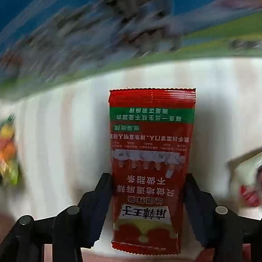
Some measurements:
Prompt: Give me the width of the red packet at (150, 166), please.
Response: 46 mm

